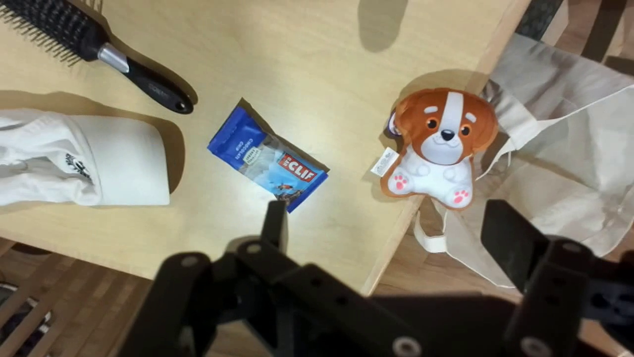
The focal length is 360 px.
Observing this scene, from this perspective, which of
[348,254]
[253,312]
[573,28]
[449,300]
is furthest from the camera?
[573,28]

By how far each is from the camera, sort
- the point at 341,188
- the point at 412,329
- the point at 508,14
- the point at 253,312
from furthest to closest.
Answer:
the point at 341,188 > the point at 508,14 > the point at 253,312 > the point at 412,329

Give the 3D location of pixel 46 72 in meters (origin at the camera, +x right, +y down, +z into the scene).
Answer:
(-0.318, -0.125, 0.424)

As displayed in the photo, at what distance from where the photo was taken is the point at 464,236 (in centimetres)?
51.9

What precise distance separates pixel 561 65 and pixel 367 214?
310 millimetres

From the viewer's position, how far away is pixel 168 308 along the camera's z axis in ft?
0.289

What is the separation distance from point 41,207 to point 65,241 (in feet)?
0.195

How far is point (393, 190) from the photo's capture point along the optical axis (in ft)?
1.364

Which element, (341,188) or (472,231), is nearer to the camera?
(341,188)

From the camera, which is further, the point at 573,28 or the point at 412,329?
the point at 573,28

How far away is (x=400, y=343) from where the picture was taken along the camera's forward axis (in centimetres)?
7.0

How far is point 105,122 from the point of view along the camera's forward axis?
1.389ft

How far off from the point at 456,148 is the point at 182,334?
0.350m

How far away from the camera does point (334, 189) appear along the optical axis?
0.474 metres

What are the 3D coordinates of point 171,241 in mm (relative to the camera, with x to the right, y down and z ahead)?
(-213, 89, 522)

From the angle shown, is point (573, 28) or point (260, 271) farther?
point (573, 28)

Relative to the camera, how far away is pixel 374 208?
48.4cm

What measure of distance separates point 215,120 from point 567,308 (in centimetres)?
41.4

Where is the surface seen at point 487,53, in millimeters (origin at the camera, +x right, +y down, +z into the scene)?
(182, -137, 395)

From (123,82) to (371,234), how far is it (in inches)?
14.34

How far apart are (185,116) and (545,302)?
42.9cm

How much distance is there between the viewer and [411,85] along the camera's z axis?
1.349 ft

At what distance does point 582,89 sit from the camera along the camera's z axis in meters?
0.399
